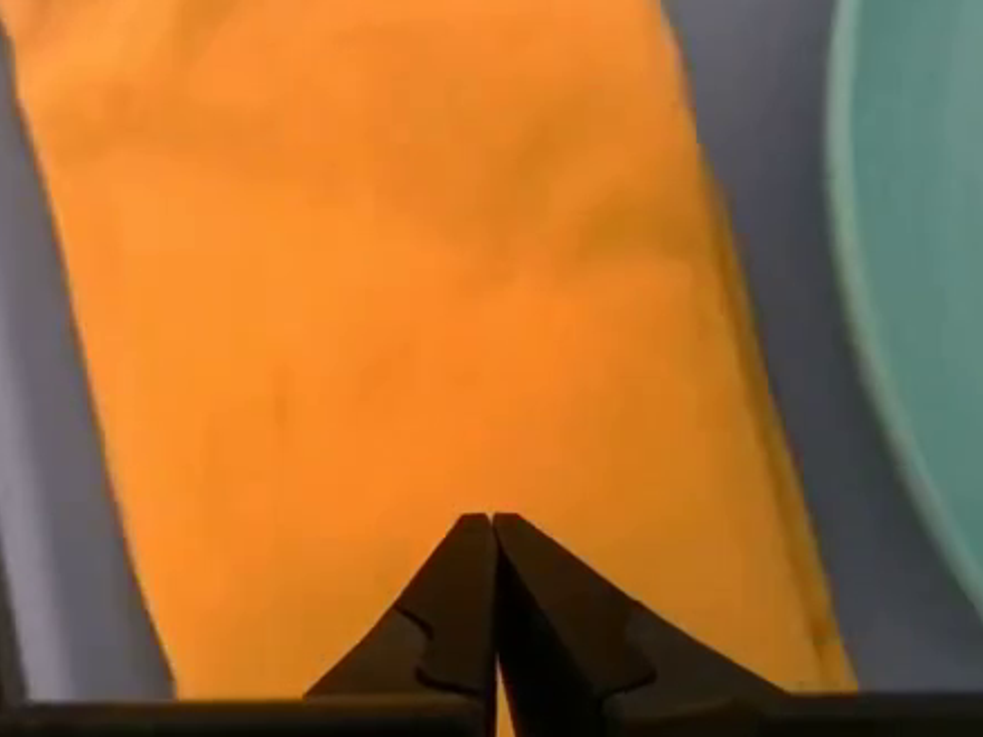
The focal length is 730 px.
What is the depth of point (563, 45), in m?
0.133
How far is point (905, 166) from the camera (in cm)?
11.5
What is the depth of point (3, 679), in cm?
12.7
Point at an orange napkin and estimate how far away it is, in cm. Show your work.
Location: (366, 292)
Endpoints: (101, 423), (736, 268)
Size in the image = sqrt((736 - 101)^2 + (423 - 268)^2) = 654 px
Real size ≈ 11.9 cm
Distance from the camera = focal length * real size / size in the image = 730 * 11.9 / 654 = 13.3 cm
